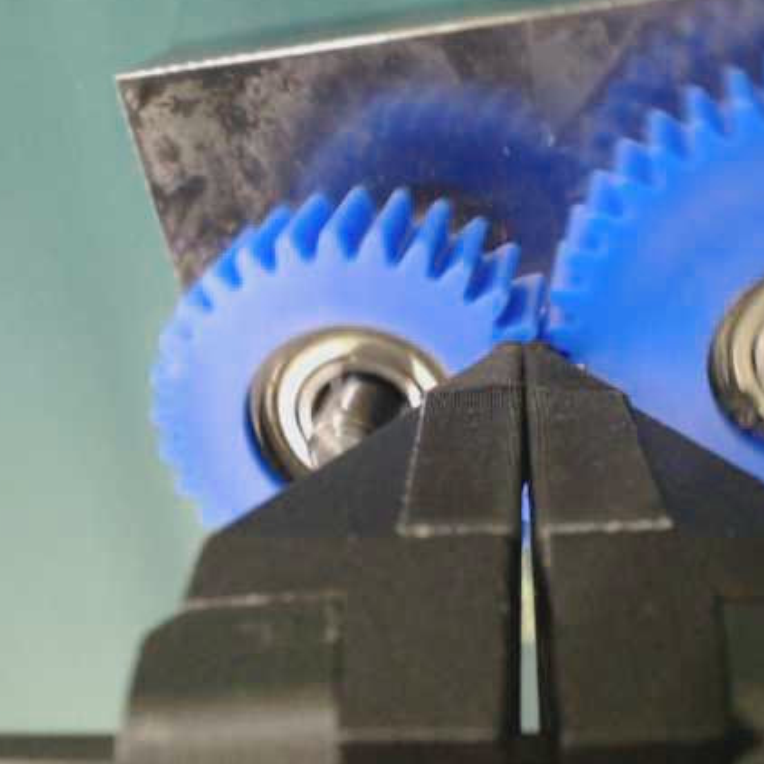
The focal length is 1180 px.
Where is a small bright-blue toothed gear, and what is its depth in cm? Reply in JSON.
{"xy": [317, 267], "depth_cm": 16.7}
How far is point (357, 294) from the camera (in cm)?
16.8
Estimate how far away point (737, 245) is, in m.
0.16
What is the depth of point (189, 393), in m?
0.18
